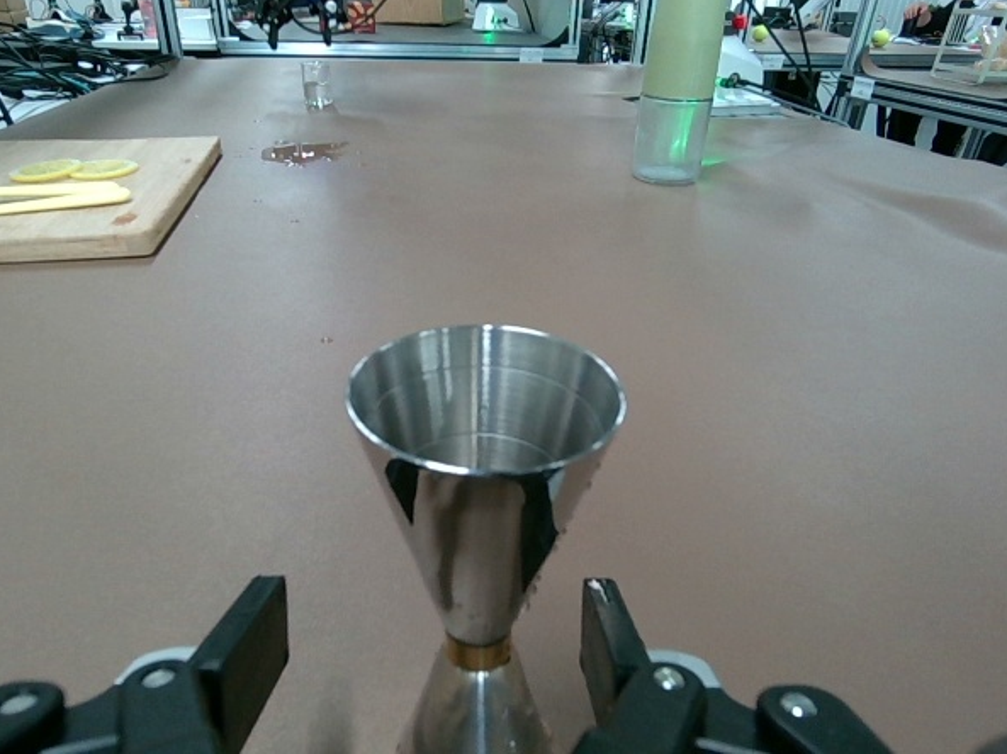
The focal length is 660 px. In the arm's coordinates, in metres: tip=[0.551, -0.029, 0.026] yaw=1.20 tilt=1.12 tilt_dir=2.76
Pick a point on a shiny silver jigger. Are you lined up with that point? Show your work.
Shiny silver jigger: at (488, 447)
Going straight down, the gripper lands at: (434, 602)
Offset right in the image ≈ 0.012 m
Offset up in the image ≈ -0.009 m (measured in the arm's xy plane; from this camera angle, the point appears above the landing spot)
Image right, in the arm's axes = (cos(yaw), sin(yaw)) = (cos(1.20), sin(1.20)) = (0.362, 0.932)
Image up, in the arm's axes = (-sin(yaw), cos(yaw)) = (-0.932, 0.362)
Move = offset right × image right + offset up × image up = 0.012 × (0.362, 0.932) + (-0.009) × (-0.932, 0.362) = (0.013, 0.008) m
Target = tip + move = (0.551, -0.029) + (0.013, 0.008) = (0.564, -0.021) m
Length of the move = √(0.013² + 0.008²) = 0.015 m
Lined up (within 0.02 m)? 0.015 < 0.02, so yes
